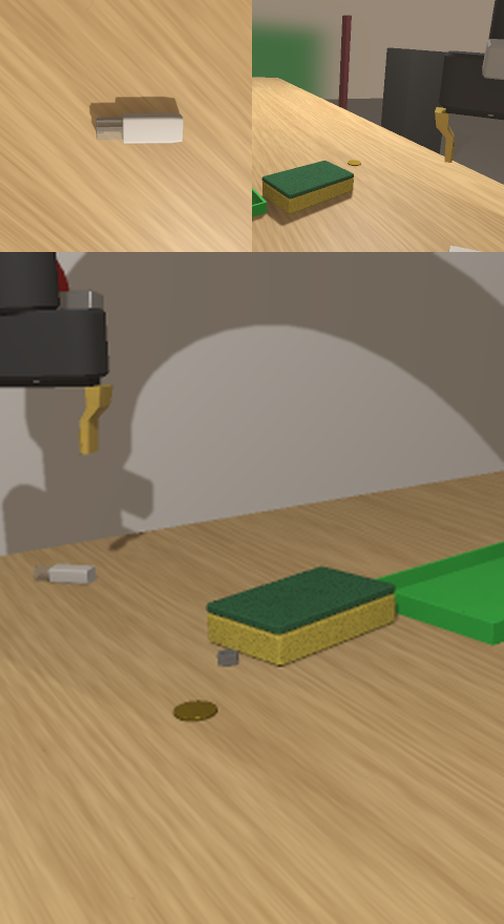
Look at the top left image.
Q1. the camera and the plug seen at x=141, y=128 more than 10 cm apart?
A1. yes

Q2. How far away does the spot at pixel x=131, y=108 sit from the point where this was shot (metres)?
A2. I'd estimate 0.196 m.

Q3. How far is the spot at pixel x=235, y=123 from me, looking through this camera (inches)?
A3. The depth is 7.9 in.

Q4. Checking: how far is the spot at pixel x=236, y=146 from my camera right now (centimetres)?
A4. Estimated at 20.3 cm.

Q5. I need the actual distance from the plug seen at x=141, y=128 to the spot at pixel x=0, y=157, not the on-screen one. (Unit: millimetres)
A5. I'd say 88 mm.

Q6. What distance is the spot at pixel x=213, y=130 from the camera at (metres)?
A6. Looks like 0.200 m.

